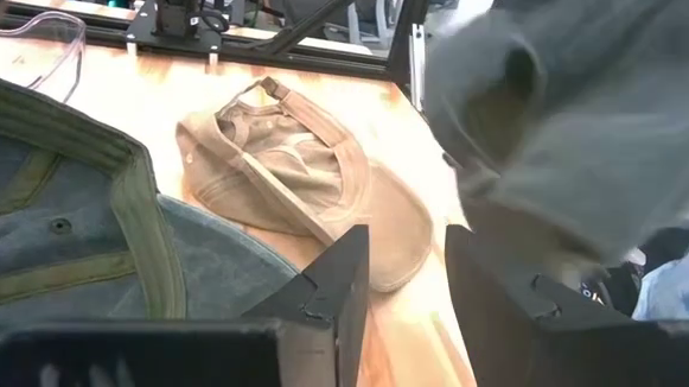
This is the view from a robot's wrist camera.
Prompt: Suppose the image were accidentally flipped left-to-right. On which side of centre would the fabric at (109, 252) then be, left or right?
Response: right

Prompt: If the frame stays fixed, which way must the picture move to put the fabric at (109, 252) in the centre, left or right?
Response: right

